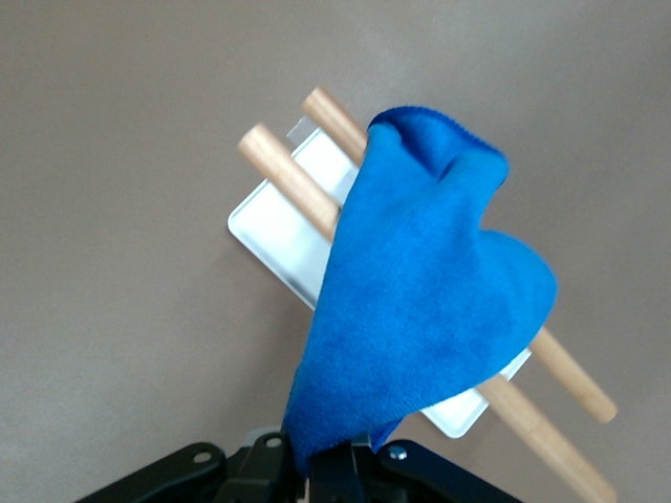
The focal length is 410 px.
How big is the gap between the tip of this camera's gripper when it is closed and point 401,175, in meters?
0.102

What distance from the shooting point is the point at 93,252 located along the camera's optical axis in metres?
0.276

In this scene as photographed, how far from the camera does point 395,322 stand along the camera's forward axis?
0.425 feet

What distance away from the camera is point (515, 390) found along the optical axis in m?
0.184

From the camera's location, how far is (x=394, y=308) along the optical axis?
0.131 metres

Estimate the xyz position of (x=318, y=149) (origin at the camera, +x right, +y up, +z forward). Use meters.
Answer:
(-0.015, 0.077, 0.295)

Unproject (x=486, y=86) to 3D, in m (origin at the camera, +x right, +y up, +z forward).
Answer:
(0.119, 0.137, 0.325)

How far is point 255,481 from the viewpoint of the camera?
3.66 inches

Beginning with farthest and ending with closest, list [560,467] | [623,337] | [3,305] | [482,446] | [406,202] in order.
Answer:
[623,337] > [482,446] > [3,305] > [560,467] > [406,202]

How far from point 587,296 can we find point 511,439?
13.3 cm

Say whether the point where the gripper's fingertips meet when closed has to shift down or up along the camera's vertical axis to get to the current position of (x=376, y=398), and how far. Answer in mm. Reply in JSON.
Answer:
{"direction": "up", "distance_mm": 20}

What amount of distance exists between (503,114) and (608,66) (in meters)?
0.109

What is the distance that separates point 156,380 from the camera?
0.917 feet

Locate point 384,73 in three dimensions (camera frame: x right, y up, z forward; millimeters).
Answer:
(35, 141, 312)

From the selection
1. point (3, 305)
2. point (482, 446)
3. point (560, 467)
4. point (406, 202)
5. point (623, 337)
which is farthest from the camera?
point (623, 337)

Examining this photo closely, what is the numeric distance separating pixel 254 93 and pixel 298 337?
7.14 inches

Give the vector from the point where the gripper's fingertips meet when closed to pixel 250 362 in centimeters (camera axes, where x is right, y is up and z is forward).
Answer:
(-5.3, -1.3, 12.5)

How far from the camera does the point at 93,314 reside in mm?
275

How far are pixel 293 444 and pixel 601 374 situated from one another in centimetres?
31.8

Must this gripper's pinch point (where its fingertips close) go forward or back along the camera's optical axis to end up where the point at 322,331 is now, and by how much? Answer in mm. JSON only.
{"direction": "back", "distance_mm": 36}

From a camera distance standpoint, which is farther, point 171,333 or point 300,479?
point 171,333

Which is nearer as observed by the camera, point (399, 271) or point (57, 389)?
point (399, 271)

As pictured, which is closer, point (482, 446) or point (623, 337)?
point (482, 446)

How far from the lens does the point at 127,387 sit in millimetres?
276

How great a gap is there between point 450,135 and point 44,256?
0.884 ft

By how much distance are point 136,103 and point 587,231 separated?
363 millimetres

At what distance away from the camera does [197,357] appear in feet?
0.932
